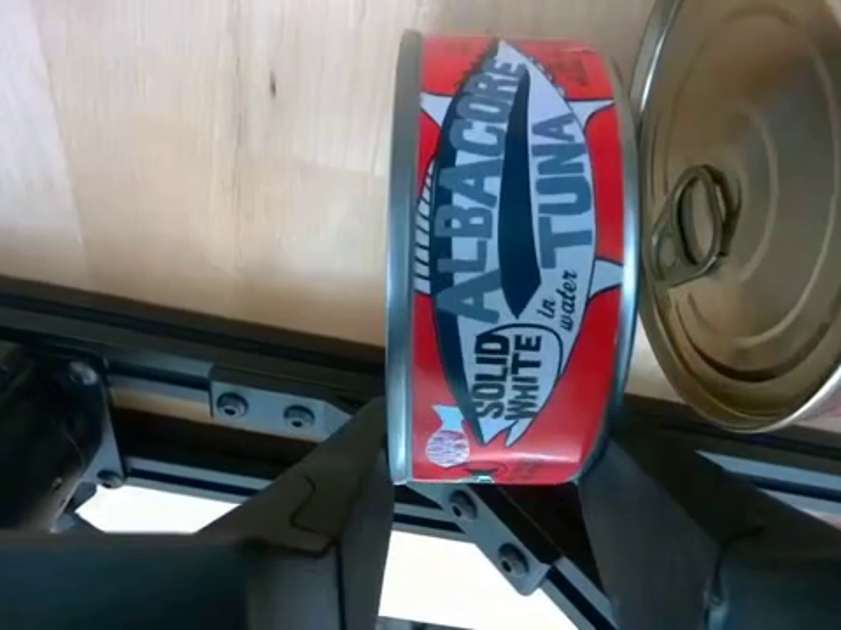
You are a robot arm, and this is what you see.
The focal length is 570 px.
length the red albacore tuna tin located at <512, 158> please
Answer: 66 millimeters
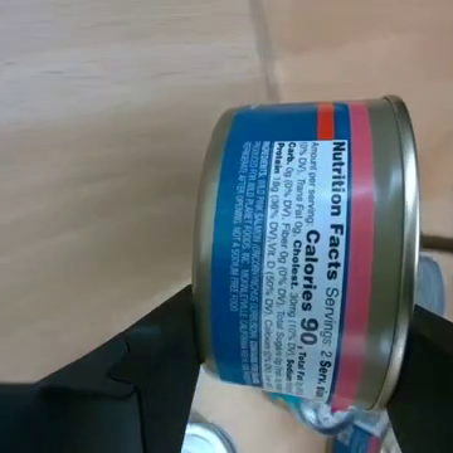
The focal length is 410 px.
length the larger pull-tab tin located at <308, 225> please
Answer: 65 millimeters
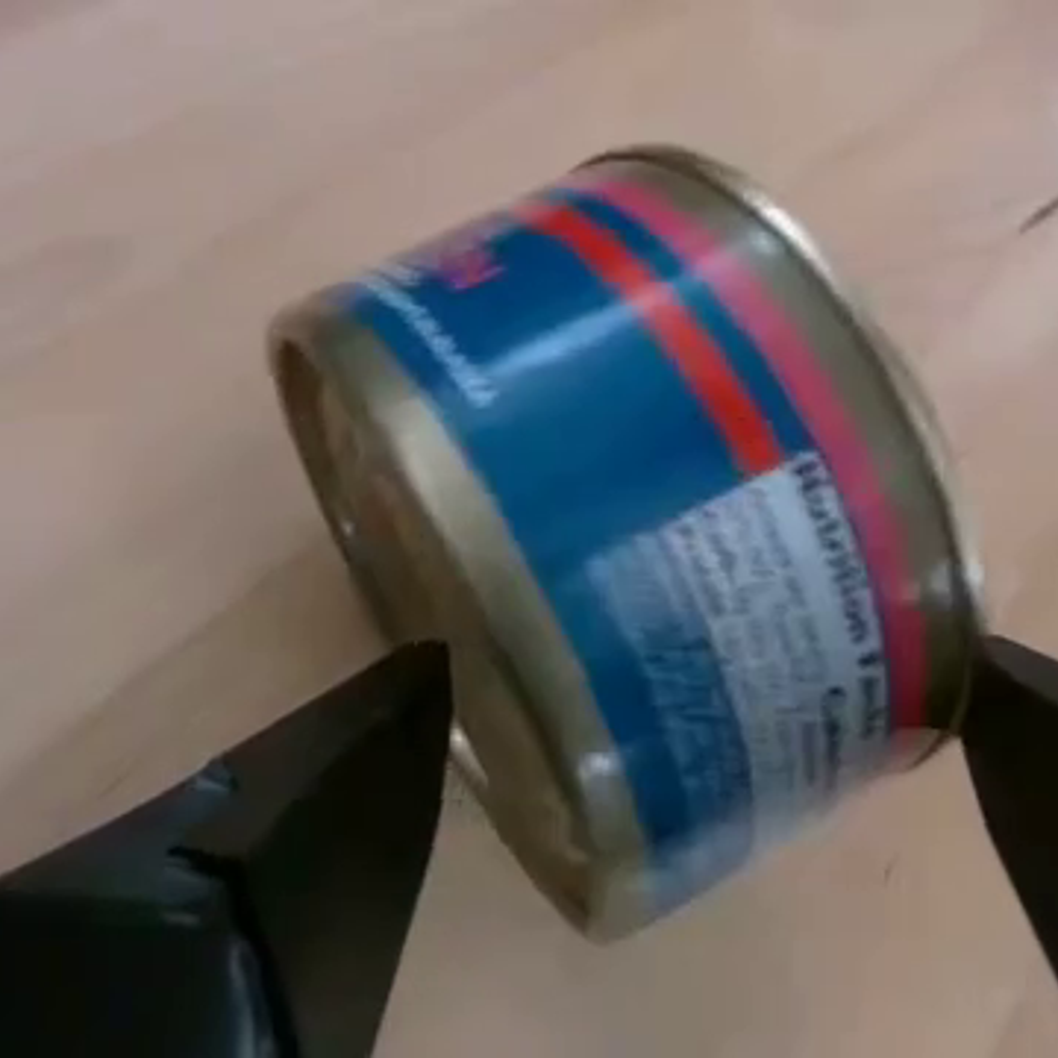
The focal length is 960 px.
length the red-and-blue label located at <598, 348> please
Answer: 65 millimeters
